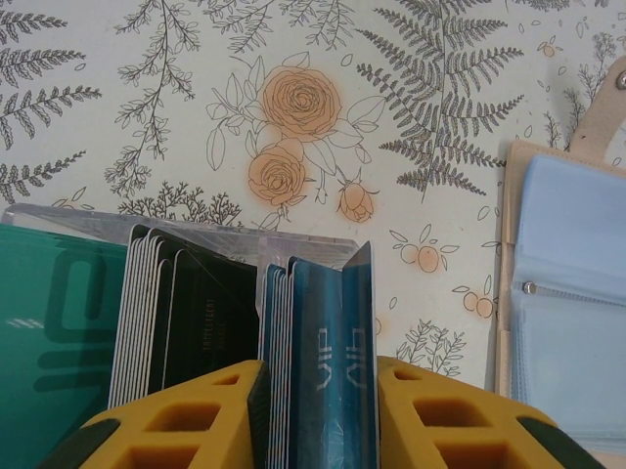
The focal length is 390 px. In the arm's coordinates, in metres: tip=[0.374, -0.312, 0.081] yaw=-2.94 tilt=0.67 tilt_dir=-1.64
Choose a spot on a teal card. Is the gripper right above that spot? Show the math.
Teal card: pixel (48, 333)
Going straight down, the gripper lands at: (281, 350)
Offset right in the image ≈ -0.066 m
Offset up in the image ≈ 0.011 m
Image right, in the arm's axes = (cos(yaw), sin(yaw)) = (cos(-2.94), sin(-2.94)) = (-0.980, -0.200)
Image up, in the arm's axes = (-sin(yaw), cos(yaw)) = (0.200, -0.980)
Move = offset right × image right + offset up × image up = -0.066 × (-0.980, -0.200) + 0.011 × (0.200, -0.980) = (0.067, 0.002) m
Target = tip + move = (0.374, -0.312) + (0.067, 0.002) = (0.441, -0.310) m
Length of the move = √(0.067² + 0.002²) = 0.067 m
Lined up (within 0.02 m)? 0.067 ≥ 0.02, so no
